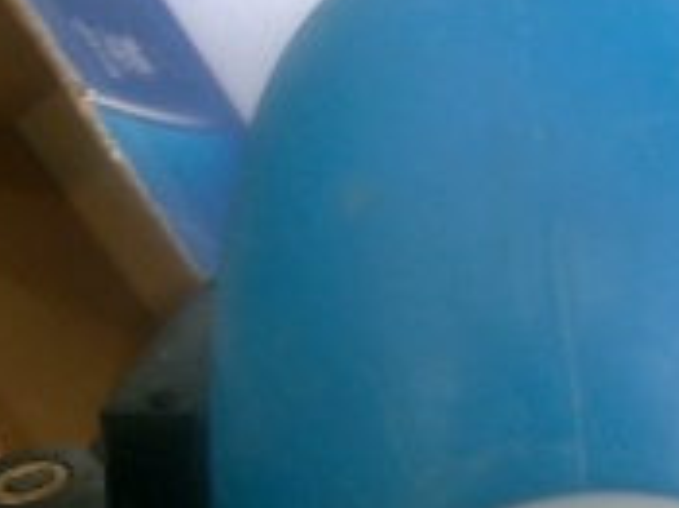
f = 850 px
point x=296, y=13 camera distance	394 mm
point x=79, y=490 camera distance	75 mm
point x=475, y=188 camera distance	71 mm
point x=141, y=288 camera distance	426 mm
